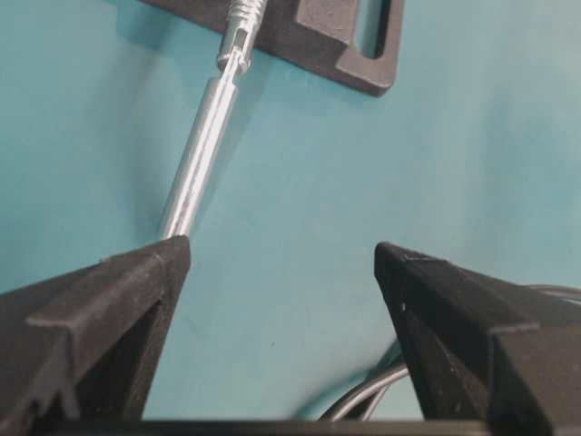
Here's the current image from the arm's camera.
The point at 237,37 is 4.2 centimetres above the tabletop.
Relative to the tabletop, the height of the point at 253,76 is 0.0 centimetres.
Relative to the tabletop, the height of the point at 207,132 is 3.4 centimetres.
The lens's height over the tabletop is 21.1 centimetres.
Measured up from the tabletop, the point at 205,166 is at 2.8 centimetres.
